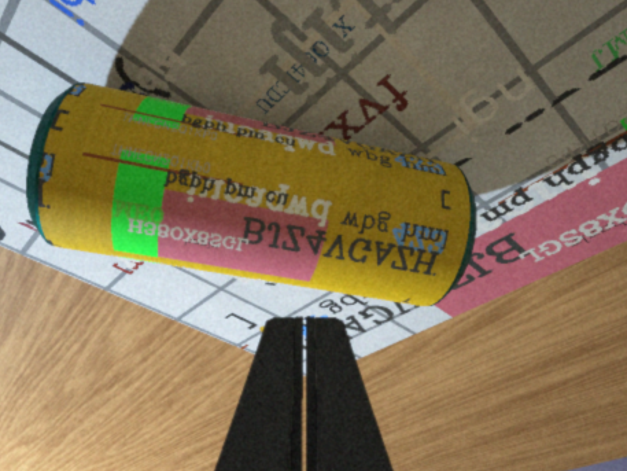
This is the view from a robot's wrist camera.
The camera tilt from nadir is 49°.
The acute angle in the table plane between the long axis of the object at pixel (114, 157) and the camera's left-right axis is 15°.
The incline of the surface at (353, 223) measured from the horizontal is 42°.
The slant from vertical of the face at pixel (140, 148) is 28°.
